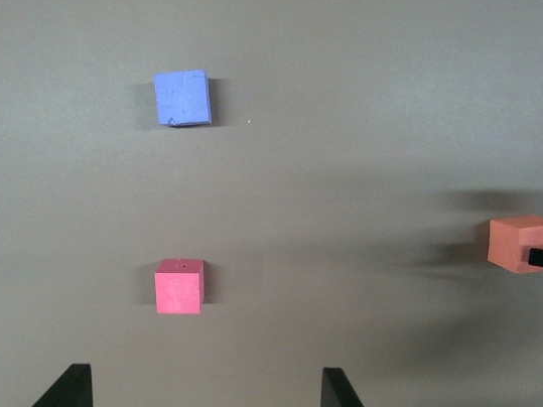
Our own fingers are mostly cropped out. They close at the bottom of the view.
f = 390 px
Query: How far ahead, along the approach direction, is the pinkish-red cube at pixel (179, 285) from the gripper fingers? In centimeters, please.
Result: 36.0 cm
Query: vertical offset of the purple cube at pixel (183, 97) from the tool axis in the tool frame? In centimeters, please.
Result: Up: 20.8 cm
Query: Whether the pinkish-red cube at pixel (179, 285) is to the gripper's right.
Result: No
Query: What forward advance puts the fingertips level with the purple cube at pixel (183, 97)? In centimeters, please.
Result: 32.0 cm
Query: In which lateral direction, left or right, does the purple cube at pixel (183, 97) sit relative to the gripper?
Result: Left
